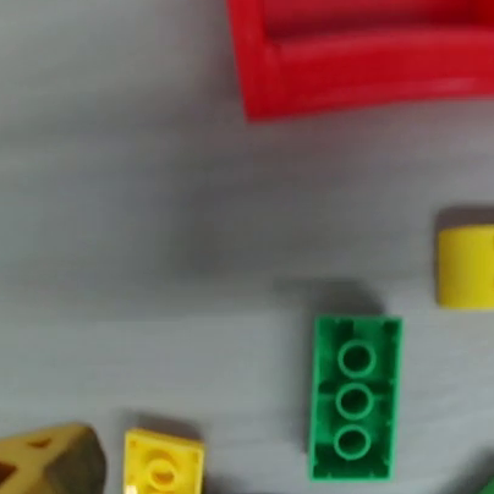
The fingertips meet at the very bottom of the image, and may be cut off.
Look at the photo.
Quick one: fingertip distance to the long green brick @ (357,395)?
(1) 4.5 cm
(2) 2.1 cm
(3) 9.6 cm
3
